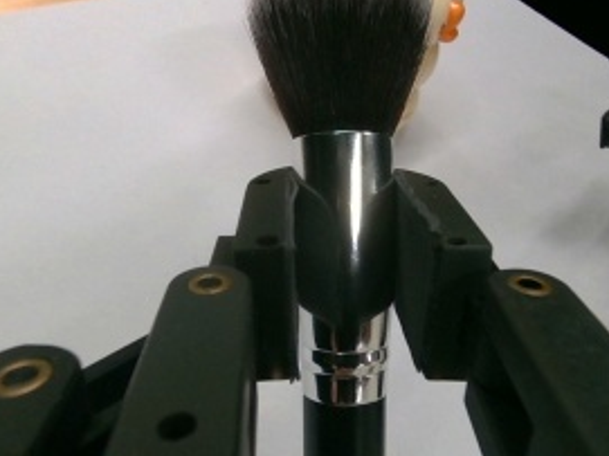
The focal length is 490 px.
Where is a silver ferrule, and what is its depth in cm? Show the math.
Position in the image: (344, 156)
Edge pixels: (344, 405), (347, 131)
Apparent size = sqrt((347 - 344)^2 + (405 - 131)^2) = 274 px
True size: about 5.7 cm
Distance from the camera = focal length * true size / apparent size = 490 * 5.7 / 274 = 10.2 cm
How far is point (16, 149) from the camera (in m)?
0.257
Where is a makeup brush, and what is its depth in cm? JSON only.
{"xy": [340, 39], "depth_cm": 9.6}
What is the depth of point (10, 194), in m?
0.239
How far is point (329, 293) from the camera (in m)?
0.099
